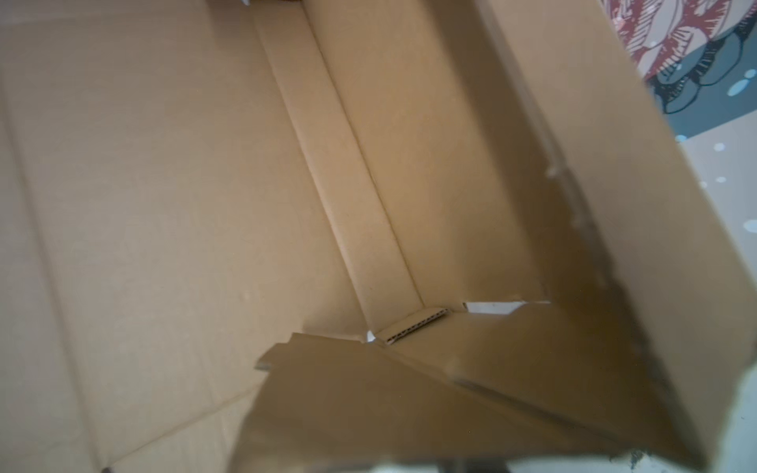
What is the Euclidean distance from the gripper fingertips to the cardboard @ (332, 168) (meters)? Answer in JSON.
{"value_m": 0.157}
